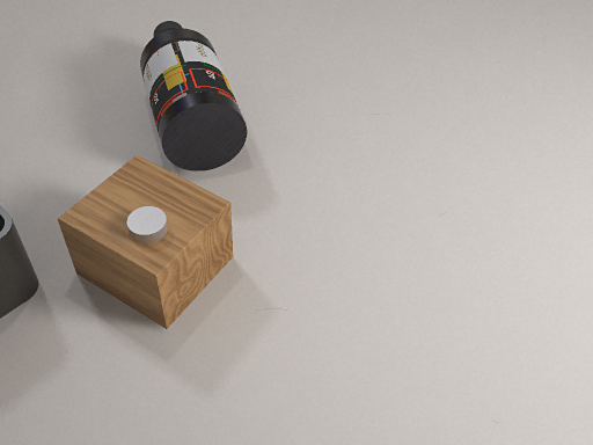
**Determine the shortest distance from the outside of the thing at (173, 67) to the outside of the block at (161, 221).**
39 millimeters.

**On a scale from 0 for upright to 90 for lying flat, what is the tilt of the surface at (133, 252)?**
90°.

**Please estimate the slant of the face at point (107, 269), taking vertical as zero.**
0°.

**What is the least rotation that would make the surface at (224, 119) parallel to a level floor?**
90°.

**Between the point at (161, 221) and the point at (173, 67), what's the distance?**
170 millimeters.

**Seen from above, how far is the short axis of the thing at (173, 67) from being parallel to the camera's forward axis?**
72°.

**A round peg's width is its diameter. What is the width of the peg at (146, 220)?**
25 millimeters.

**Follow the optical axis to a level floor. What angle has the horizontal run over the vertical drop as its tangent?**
42°.

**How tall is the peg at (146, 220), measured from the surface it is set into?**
9 millimeters.

